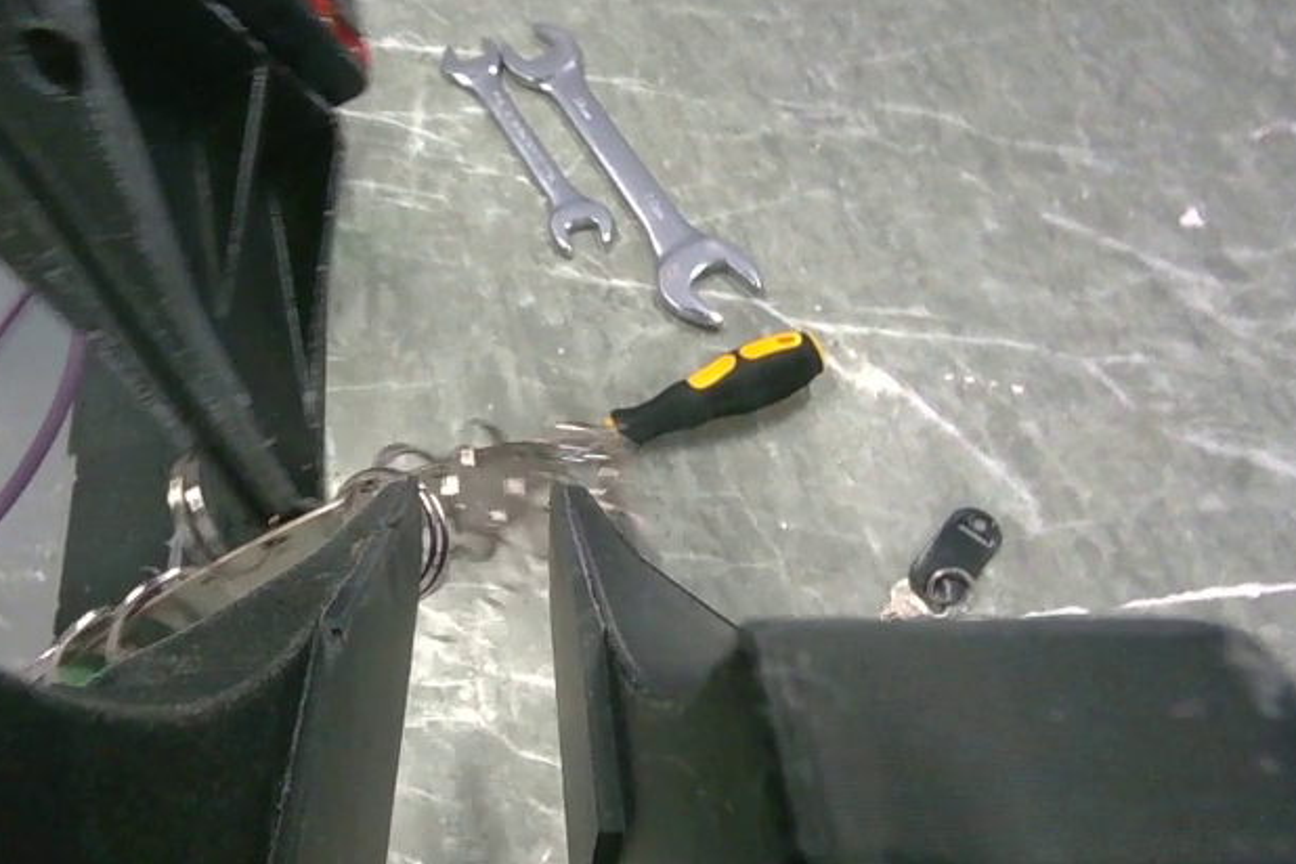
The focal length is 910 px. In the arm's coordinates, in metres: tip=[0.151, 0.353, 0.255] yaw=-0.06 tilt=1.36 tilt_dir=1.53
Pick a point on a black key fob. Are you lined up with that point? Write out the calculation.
Black key fob: pixel (955, 554)
Going straight down, the gripper lands at: (578, 725)
Error right in the picture ~ 0.159 m
Error up in the picture ~ 0.064 m
Picture right, in the arm's axes = (cos(yaw), sin(yaw)) = (cos(-0.06), sin(-0.06)) = (0.998, -0.060)
Picture up, in the arm's axes = (-sin(yaw), cos(yaw)) = (0.060, 0.998)
Move = error right * picture right + error up * picture up = 0.159 * (0.998, -0.060) + 0.064 * (0.060, 0.998) = (0.163, 0.054) m
Target = tip + move = (0.151, 0.353) + (0.163, 0.054) = (0.314, 0.407) m
Length of the move = sqrt(0.163**2 + 0.054**2) = 0.172 m
Lined up (within 0.02 m)? 0.172 >= 0.02, so no
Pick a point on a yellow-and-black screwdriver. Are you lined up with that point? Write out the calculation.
Yellow-and-black screwdriver: pixel (718, 384)
Going straight down, the gripper lands at: (578, 725)
Error right in the picture ~ 0.067 m
Error up in the picture ~ 0.137 m
Picture right, in the arm's axes = (cos(yaw), sin(yaw)) = (cos(-0.06), sin(-0.06)) = (0.998, -0.060)
Picture up, in the arm's axes = (-sin(yaw), cos(yaw)) = (0.060, 0.998)
Move = error right * picture right + error up * picture up = 0.067 * (0.998, -0.060) + 0.137 * (0.060, 0.998) = (0.075, 0.133) m
Target = tip + move = (0.151, 0.353) + (0.075, 0.133) = (0.226, 0.486) m
Length of the move = sqrt(0.075**2 + 0.133**2) = 0.153 m
Lined up (within 0.02 m)? 0.153 >= 0.02, so no
